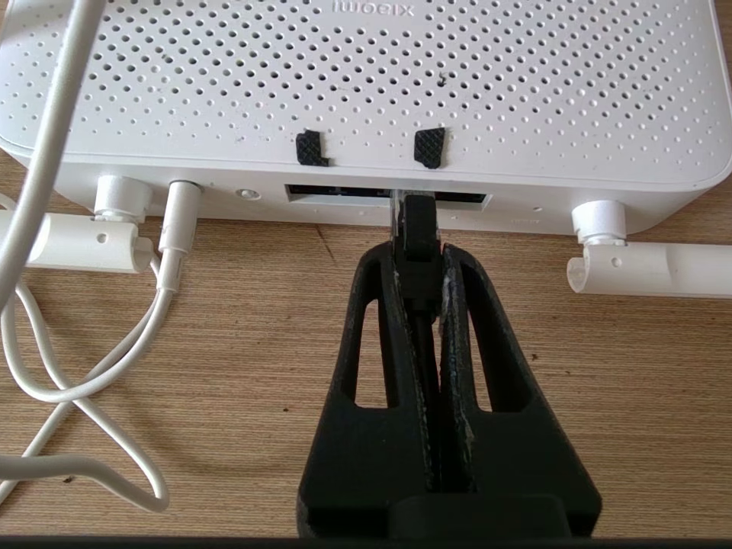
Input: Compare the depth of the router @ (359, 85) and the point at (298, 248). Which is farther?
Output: The point at (298, 248) is the farther one.
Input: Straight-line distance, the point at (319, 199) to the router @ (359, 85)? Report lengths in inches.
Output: I get 1.3 inches.
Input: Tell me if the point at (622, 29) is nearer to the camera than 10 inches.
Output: Yep
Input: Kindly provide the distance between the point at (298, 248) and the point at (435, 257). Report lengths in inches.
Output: 1.9 inches or so.
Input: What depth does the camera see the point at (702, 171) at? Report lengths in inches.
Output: I'd say 4.9 inches.
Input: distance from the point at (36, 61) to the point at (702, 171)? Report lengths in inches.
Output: Approximately 6.9 inches.
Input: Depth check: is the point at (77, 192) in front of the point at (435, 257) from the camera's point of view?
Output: Nope
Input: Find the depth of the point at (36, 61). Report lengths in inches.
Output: It's about 5.1 inches away.
